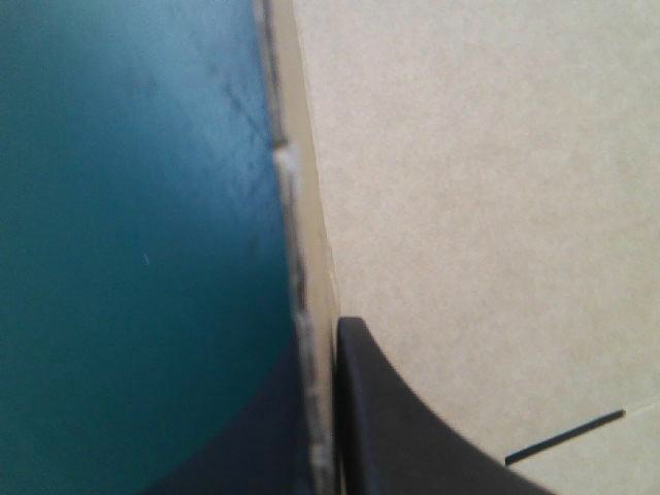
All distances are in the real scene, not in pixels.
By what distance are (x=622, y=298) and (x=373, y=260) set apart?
10.8 cm

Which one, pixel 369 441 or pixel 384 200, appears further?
pixel 384 200

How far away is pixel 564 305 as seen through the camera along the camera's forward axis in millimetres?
219

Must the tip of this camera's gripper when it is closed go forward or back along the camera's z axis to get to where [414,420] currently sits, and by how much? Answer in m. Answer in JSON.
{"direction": "back", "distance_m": 0.045}

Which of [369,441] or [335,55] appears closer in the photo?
[369,441]

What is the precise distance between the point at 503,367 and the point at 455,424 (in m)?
0.032

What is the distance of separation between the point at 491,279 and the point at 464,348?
0.031 m

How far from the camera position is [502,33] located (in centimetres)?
21.9

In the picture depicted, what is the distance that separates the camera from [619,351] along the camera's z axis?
8.68 inches

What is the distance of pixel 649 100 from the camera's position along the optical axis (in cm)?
22.2

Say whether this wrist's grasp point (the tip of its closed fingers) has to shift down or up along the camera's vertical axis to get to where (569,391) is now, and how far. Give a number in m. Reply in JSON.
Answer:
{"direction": "down", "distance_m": 0.041}

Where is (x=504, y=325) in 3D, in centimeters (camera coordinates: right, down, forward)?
(7.6, 4.4, 21.8)

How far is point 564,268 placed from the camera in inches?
8.65

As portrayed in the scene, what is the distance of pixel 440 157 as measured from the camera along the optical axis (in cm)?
21.7

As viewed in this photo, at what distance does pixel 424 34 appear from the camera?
0.712 feet

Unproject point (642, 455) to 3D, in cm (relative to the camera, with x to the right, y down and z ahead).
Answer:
(13.6, 10.0, 22.0)

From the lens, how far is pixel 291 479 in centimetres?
6.0

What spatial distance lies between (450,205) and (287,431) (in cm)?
16.0

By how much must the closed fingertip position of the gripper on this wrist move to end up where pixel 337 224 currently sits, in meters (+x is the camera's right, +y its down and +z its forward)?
(0.003, -0.031, 0.094)

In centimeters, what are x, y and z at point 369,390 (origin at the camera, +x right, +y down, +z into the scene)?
(0.7, 2.8, 8.4)

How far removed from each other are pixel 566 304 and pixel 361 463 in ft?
0.600

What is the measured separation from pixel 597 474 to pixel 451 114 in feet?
0.543

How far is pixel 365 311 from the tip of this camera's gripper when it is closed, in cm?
9.6

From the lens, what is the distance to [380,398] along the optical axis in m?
0.082

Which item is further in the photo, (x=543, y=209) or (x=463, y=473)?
(x=543, y=209)
